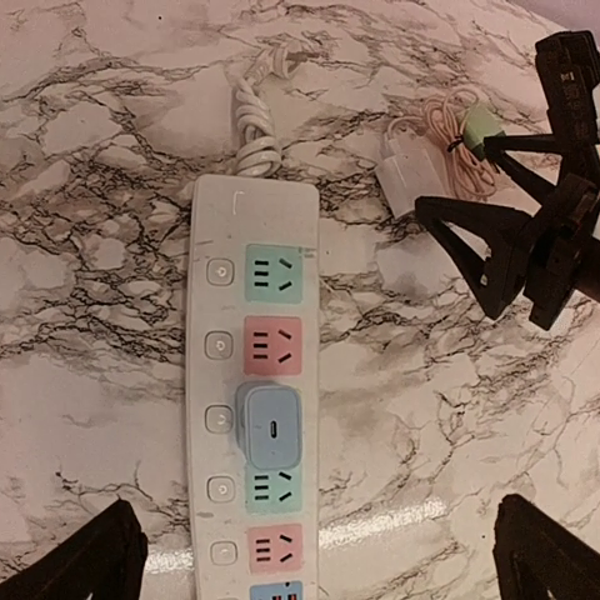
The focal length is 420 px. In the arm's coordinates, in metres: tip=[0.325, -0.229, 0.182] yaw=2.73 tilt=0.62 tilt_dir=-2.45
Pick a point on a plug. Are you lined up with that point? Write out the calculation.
Plug: pixel (408, 175)
Going straight down, the gripper lands at: (251, 446)
Gap right in the image ≈ 0.116 m
Gap up in the image ≈ 0.169 m
Image right, in the arm's axes = (cos(yaw), sin(yaw)) = (cos(2.73), sin(2.73)) = (-0.916, 0.400)
Image up, in the arm's axes = (-sin(yaw), cos(yaw)) = (-0.400, -0.916)
Move = gap right · image right + gap up · image up = 0.116 · (-0.916, 0.400) + 0.169 · (-0.400, -0.916) = (-0.174, -0.108) m
Goal = tip + move = (0.325, -0.229) + (-0.174, -0.108) = (0.151, -0.337) m
Distance to move = √((-0.174)² + (-0.108)²) = 0.205 m
Lined up (within 0.02 m)? 0.205 ≥ 0.02, so no
